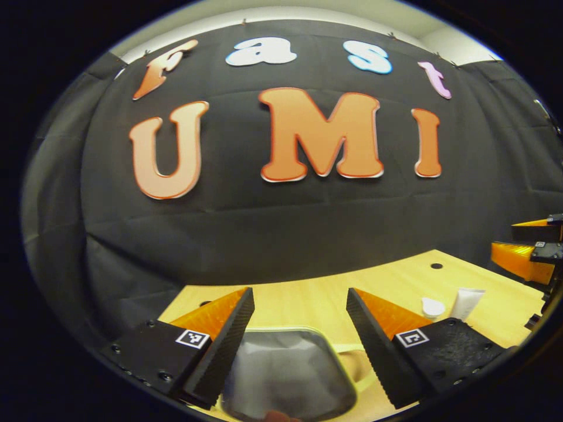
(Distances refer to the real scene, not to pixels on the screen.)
Please estimate how far point 302,227 lies from point 188,276.
about 17.0 inches
Can you see whether point 302,227 or point 307,110 is farther from the camera?
point 302,227
Report the depth value at point 219,312.
about 3.8 inches
Determine whether point 291,133 is positioned at a distance of less than 8.6 inches from the camera.
no
